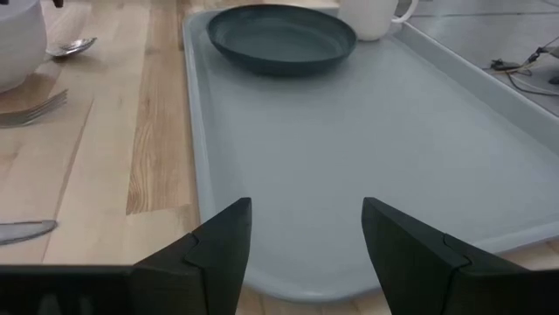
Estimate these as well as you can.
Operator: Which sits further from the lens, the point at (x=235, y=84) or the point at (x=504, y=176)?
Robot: Looking at the point at (x=504, y=176) and the point at (x=235, y=84), the one further back is the point at (x=235, y=84).
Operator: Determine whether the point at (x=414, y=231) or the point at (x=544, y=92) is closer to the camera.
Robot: Out of the point at (x=414, y=231) and the point at (x=544, y=92), closest to the camera is the point at (x=414, y=231).
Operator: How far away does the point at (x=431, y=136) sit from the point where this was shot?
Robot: Seen from the camera, the point at (x=431, y=136) lies at a depth of 11.2in.
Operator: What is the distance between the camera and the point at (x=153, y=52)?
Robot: From where the picture was taken, the point at (x=153, y=52) is about 14.8in away.
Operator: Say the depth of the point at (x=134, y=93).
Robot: The distance from the camera to the point at (x=134, y=93) is 12.0in.
